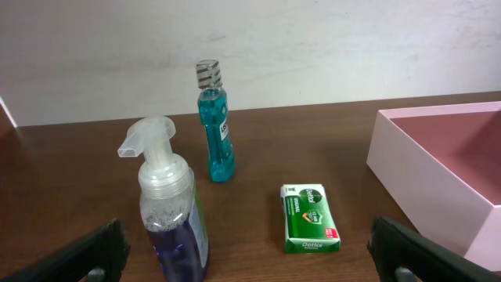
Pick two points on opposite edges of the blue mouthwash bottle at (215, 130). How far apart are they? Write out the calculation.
True size ≈ 17.7 cm
Edge pixels: (207, 59), (222, 182)
Size in pixels = √((222 − 207)² + (182 − 59)²) = 124 px
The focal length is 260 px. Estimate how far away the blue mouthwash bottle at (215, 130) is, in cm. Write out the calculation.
Distance from the camera = focal length × true size ÷ size in pixels = 260 × 17.7 ÷ 124 = 37.1 cm
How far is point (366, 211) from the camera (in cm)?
32.0
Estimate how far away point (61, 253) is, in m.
0.067
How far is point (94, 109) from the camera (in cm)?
61.9
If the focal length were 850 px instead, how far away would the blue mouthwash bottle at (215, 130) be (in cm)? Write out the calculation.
Distance from the camera = focal length × true size ÷ size in pixels = 850 × 17.7 ÷ 124 = 121.3 cm
